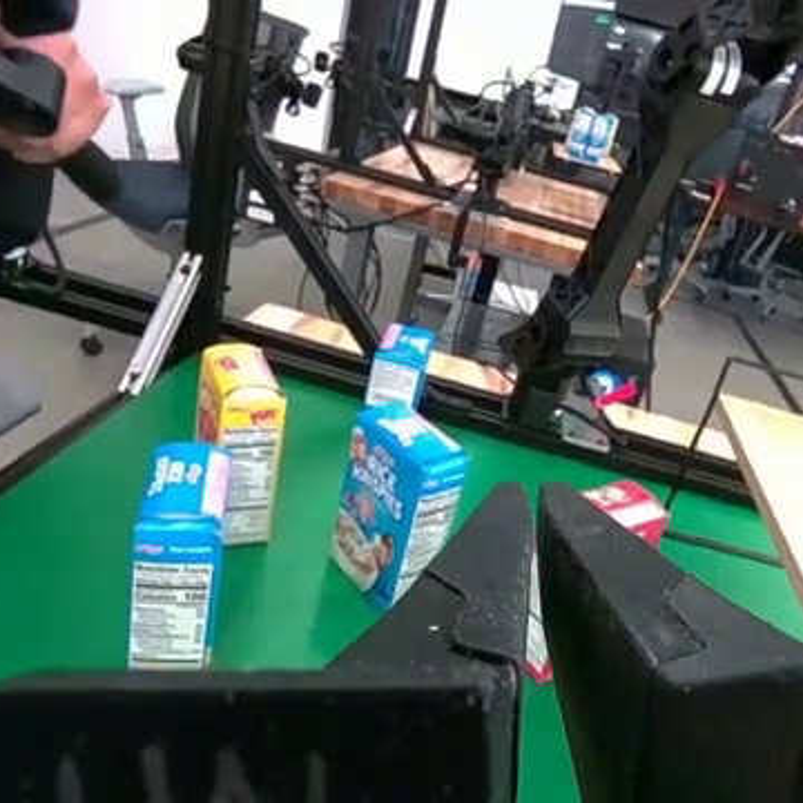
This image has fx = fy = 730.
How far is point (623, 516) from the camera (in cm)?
44.0
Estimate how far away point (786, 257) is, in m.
4.425
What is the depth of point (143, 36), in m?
3.391
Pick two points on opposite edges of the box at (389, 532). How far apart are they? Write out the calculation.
Actual size: about 13.3 cm
Edge pixels: (374, 602), (417, 413)
Apparent size = sqrt((417 - 374)^2 + (602 - 413)^2) = 194 px
